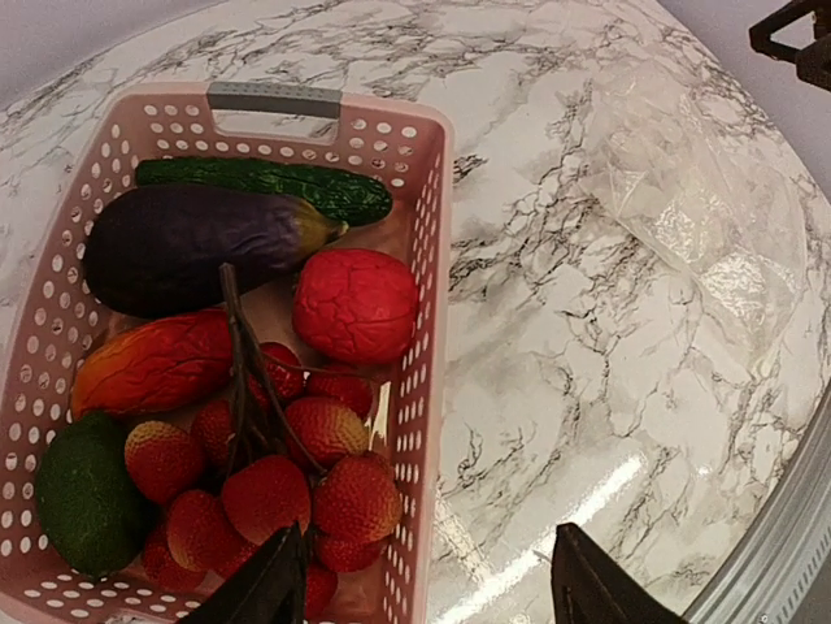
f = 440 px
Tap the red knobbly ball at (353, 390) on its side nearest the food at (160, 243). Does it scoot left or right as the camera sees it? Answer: right
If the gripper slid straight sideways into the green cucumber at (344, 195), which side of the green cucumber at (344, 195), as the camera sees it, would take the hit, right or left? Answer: right
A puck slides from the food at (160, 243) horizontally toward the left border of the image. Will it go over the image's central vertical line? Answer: no
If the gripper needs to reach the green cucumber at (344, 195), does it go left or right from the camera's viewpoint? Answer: left
